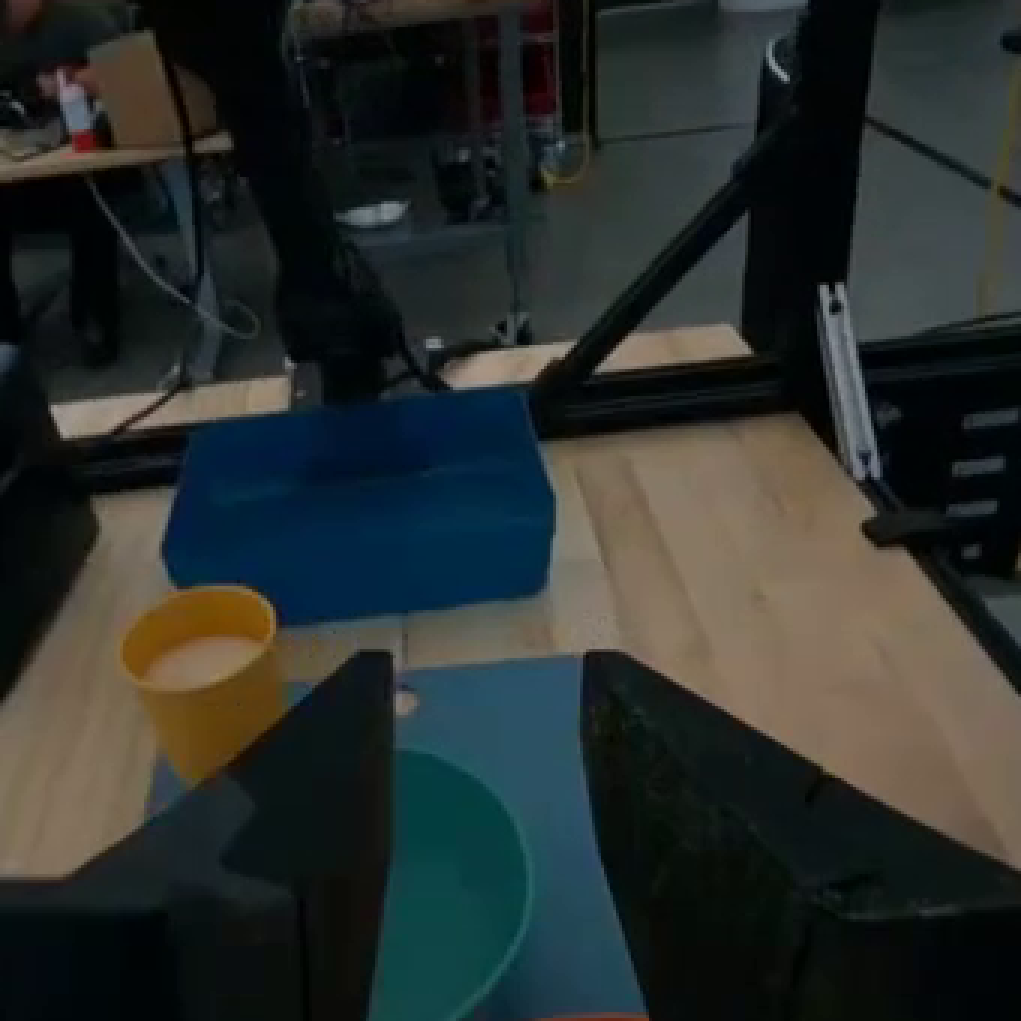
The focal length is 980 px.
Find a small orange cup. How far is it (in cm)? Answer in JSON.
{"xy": [199, 644], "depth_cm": 51.5}
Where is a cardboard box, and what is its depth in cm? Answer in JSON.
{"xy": [124, 61], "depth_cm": 263.3}
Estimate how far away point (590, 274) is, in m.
3.391
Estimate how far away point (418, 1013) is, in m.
0.409
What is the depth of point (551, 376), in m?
0.800
